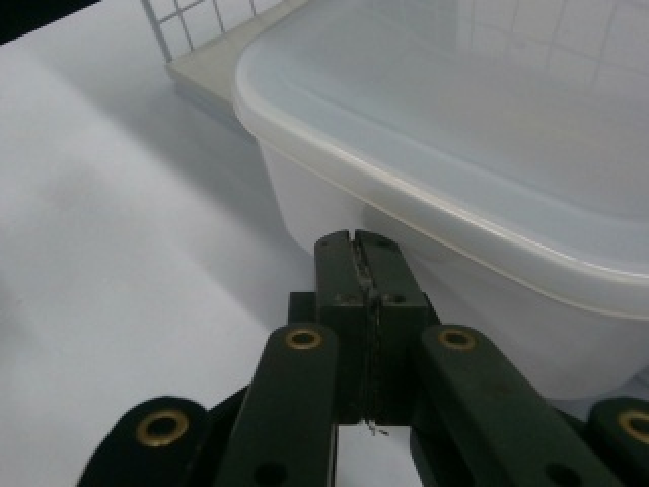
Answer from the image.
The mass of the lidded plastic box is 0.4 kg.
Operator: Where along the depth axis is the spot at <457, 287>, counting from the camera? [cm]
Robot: Roughly 9.6 centimeters.
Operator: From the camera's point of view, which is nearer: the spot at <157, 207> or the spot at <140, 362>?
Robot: The spot at <140, 362>.
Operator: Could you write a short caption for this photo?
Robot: A closed black gripper reaches toward a lidded plastic container on a white surface.
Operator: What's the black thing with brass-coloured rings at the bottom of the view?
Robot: A robot gripper
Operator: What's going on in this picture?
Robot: A dark gripper with its jaws together is right by a whitish plastic tub with a lid, with part of a white wire rack behind it.
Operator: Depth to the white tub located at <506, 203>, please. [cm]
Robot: Roughly 9.0 centimeters.
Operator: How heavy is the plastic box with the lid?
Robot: 0.4 kg
